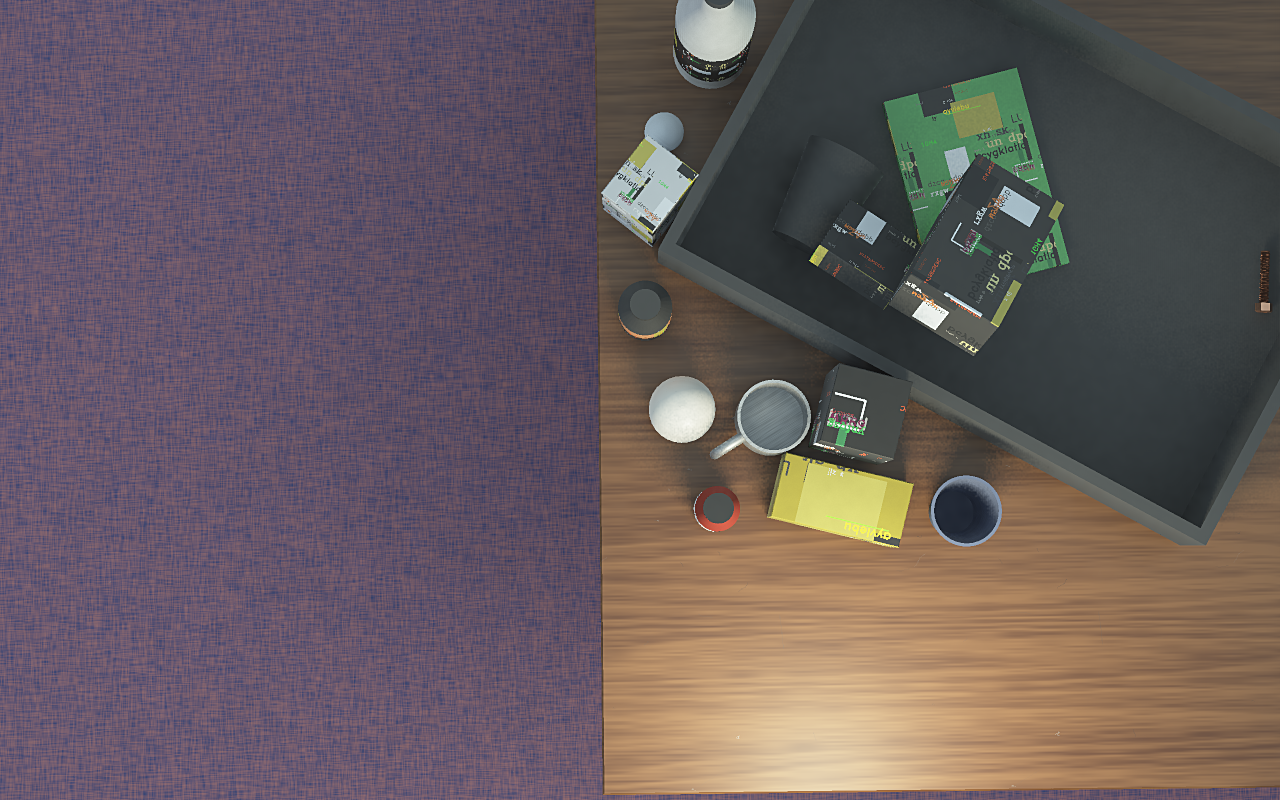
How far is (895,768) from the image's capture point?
2.572 m

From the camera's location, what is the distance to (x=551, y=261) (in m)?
3.382

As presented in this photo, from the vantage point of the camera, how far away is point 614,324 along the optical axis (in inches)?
102.24

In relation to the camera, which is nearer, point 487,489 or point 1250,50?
point 1250,50

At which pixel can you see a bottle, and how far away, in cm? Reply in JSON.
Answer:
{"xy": [645, 310], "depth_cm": 248.4}

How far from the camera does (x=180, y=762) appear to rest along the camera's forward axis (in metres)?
3.347

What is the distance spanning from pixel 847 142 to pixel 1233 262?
1.345ft

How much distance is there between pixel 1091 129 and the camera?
2.604 m

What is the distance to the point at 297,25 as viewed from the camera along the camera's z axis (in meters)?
3.400

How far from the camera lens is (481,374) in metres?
3.374

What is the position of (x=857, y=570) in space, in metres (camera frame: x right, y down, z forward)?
(0.219, 0.172, 2.583)

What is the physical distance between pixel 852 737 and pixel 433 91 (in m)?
1.213

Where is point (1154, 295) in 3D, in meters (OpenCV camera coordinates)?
(0.522, -0.106, 2.595)

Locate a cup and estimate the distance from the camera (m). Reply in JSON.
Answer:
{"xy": [965, 511], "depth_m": 2.582}

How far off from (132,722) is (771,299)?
1.287 meters

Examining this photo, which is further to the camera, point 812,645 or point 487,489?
point 487,489

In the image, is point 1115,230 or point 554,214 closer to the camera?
point 1115,230

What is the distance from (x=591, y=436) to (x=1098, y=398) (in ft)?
3.094

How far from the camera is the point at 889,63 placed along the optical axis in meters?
2.608
